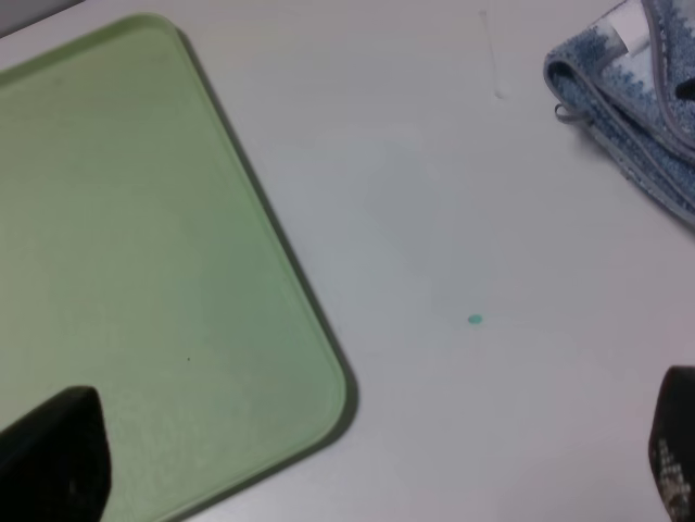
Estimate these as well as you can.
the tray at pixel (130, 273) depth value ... 45.7 cm.
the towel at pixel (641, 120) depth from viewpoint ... 41.1 cm.
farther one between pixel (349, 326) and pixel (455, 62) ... Pixel (455, 62).
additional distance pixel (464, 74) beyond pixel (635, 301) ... 8.2 cm.
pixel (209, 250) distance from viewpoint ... 45.7 cm.
